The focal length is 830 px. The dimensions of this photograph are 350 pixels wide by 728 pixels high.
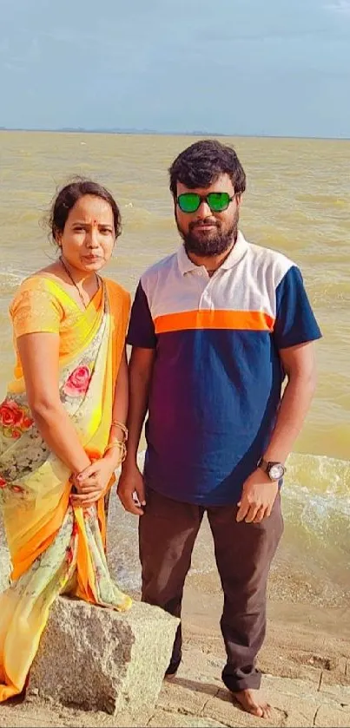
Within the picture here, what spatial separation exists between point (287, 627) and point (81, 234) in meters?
2.54

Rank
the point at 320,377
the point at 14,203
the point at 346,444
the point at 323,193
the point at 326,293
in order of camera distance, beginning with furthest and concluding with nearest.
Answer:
the point at 323,193 > the point at 14,203 > the point at 326,293 > the point at 320,377 > the point at 346,444

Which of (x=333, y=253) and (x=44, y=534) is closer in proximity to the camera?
(x=44, y=534)

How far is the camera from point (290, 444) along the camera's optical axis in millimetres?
2848

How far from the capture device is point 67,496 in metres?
2.71

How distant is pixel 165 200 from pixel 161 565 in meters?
21.0

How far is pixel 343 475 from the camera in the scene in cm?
621

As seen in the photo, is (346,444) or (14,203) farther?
(14,203)

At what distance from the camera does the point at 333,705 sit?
309cm

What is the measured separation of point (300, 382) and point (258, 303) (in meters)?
0.31

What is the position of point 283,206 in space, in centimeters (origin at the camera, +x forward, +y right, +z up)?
(2227, 290, 422)

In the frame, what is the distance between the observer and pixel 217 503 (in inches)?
115

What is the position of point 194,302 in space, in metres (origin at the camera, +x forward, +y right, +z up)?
(2.82, 0.07, 0.21)

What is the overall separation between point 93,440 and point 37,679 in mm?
797

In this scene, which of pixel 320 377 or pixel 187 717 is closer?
pixel 187 717

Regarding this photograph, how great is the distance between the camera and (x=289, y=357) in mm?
2832

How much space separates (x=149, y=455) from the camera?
3025 millimetres

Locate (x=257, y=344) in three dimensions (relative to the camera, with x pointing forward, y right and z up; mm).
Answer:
(2787, 276, 67)

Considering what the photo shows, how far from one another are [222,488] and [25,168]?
111ft

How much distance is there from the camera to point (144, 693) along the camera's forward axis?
2.81 m

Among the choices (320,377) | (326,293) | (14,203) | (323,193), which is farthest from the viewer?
(323,193)

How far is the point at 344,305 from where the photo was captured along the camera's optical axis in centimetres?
1117

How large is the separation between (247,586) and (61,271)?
1318 mm
